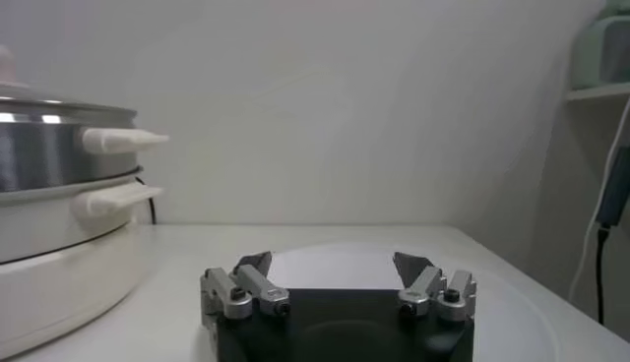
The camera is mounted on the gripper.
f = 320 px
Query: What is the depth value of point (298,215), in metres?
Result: 0.674 metres
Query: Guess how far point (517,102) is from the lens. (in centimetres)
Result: 64.2 centimetres
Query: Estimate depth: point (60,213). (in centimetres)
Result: 29.2 centimetres
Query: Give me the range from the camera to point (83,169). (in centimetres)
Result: 30.4 centimetres
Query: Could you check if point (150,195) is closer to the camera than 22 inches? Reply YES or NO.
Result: YES
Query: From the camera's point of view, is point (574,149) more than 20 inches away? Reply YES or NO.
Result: YES
